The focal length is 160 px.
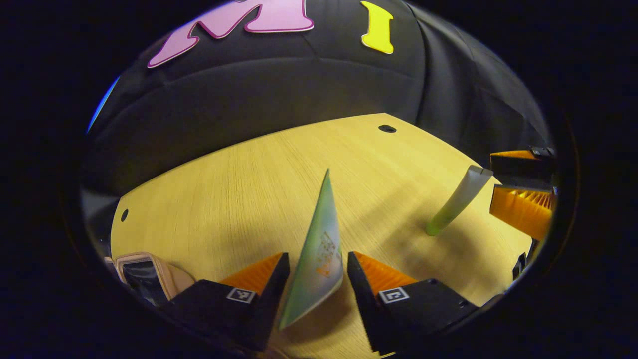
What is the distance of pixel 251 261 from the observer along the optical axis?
0.170 m

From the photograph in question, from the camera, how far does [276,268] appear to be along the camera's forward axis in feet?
0.334

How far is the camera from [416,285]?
61 millimetres

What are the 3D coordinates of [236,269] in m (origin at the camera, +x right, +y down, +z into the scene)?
(-0.107, 0.129, 0.160)

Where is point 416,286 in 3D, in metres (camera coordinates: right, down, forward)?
(0.057, 0.069, 0.060)

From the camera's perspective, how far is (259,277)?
0.084 meters

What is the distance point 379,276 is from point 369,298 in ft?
0.083

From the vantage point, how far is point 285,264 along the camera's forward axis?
0.124 metres

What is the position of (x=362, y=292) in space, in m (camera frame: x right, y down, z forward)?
(0.028, 0.079, 0.076)

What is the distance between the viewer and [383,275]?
86mm

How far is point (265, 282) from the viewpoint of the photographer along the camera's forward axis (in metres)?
0.079

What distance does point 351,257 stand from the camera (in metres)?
0.130

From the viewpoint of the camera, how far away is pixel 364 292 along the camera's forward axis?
7.3 cm
